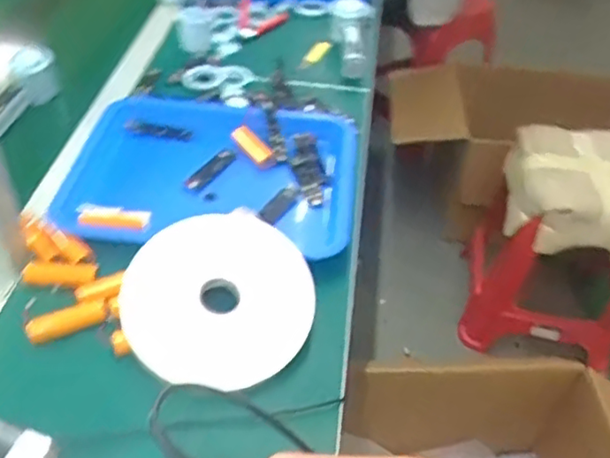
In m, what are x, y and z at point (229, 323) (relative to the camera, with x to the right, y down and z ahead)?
(-0.073, 0.090, 0.605)

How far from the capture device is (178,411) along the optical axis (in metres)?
0.51

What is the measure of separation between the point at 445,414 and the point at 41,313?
809 mm

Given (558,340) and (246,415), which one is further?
(558,340)

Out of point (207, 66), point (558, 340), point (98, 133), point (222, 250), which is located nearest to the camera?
point (222, 250)

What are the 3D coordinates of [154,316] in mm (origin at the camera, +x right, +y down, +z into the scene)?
(-141, 81, 588)

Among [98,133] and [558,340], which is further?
[558,340]

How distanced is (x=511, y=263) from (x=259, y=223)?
0.88 m

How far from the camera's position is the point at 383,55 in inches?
95.96

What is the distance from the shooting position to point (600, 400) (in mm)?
1133

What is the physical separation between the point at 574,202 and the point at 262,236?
3.320ft

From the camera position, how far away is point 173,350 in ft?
1.90

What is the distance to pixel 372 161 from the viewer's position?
6.181 ft

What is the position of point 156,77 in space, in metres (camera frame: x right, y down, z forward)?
(-0.227, -0.231, 0.959)

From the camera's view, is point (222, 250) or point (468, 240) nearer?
point (222, 250)

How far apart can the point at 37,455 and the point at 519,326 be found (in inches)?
50.61

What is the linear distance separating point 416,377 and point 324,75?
0.55m

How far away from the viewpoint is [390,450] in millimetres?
1250

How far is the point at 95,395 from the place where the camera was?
55.9 centimetres

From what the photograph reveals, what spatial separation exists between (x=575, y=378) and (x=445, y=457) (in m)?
0.32

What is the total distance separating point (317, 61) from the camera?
1028 millimetres

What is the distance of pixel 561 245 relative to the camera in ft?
4.26

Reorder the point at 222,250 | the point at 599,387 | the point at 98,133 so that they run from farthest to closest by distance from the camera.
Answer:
the point at 599,387 > the point at 98,133 > the point at 222,250
